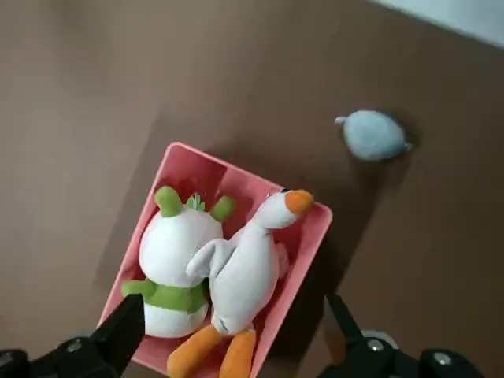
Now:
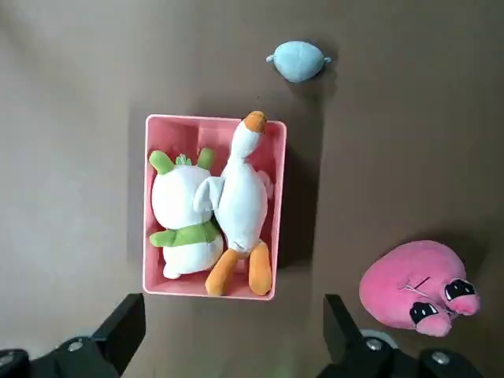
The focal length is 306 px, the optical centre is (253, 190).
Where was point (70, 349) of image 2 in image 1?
on the gripper
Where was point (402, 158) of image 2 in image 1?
[450, 288]
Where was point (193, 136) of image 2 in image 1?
[217, 174]
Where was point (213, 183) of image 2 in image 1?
[220, 249]
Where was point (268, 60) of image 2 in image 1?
[337, 121]
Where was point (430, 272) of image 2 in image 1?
out of view
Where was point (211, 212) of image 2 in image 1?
[206, 278]
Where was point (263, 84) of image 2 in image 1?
[320, 145]
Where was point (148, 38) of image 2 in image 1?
[208, 45]
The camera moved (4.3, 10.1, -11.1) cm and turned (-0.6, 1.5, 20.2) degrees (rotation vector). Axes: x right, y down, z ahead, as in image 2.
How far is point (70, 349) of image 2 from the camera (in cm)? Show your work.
Same point in image 1: it moves with the camera, so can't triangulate
Estimated depth ≈ 9.4 cm
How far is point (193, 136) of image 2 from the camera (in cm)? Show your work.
Same point in image 1: (217, 174)
Lens distortion: small
Without the rotation = (217, 174) rotated by (0.6, -1.5, -20.2) degrees = (205, 186)
Shift in y = 186 − 136 = 50 px
Pixels from centre = 186 − 190 = -4 px
Depth = (focal length × move down − pixels from centre × move ahead) ÷ shift = (306 × 10.1 − (-4) × (-11.1)) ÷ 50 = (3090.6 − 44.4) ÷ 50 = 3046.2 ÷ 50 = 60.9 cm
